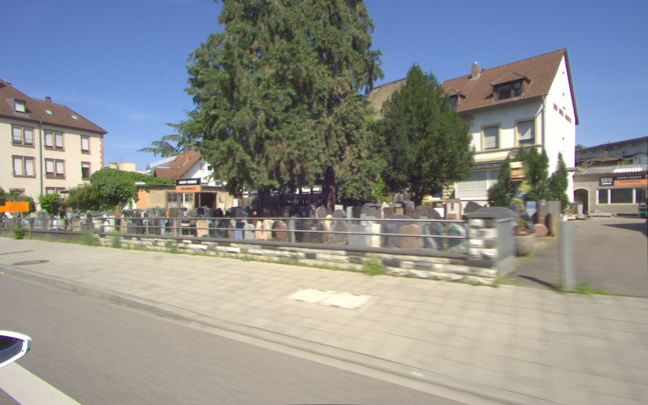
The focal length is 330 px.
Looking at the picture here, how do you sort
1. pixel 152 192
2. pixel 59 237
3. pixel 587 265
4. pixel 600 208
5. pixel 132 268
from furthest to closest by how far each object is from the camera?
1. pixel 152 192
2. pixel 600 208
3. pixel 59 237
4. pixel 132 268
5. pixel 587 265

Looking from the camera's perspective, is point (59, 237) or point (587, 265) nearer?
point (587, 265)

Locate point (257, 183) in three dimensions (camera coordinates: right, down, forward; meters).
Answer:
(-2.54, -0.91, 12.47)

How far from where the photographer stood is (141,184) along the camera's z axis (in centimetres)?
3117

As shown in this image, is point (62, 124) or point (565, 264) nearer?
point (565, 264)

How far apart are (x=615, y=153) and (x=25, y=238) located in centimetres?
4990

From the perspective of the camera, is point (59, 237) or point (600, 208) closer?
point (59, 237)

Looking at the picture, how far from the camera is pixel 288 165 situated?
1251 centimetres

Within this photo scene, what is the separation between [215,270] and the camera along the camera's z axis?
24.0 feet

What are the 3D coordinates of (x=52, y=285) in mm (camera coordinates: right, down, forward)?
(-5672, 1529, 6909)

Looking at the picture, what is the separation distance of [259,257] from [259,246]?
256 mm

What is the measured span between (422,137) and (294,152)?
7.05 meters

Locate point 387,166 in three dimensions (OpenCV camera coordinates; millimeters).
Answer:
(3425, -2193, 17859)

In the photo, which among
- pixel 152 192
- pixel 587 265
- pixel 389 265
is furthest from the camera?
pixel 152 192

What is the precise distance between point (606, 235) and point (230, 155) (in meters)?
13.8

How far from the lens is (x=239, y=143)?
12.1m

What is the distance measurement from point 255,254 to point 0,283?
5341 millimetres

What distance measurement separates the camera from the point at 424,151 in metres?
16.3

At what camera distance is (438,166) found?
1718cm

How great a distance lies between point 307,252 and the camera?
7304mm

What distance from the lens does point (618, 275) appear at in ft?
19.3

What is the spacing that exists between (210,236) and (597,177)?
31.9m

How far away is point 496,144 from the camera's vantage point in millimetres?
24242
